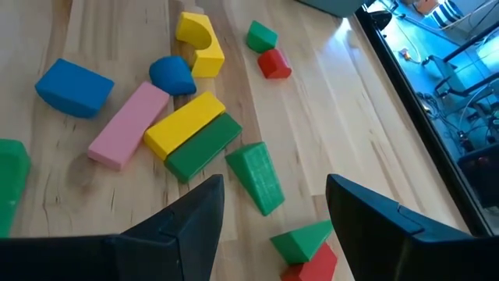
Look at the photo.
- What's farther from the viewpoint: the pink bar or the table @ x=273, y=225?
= table
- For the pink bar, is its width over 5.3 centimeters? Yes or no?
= No.
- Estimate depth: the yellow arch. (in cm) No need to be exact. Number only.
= 27
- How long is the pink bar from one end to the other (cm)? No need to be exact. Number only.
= 8
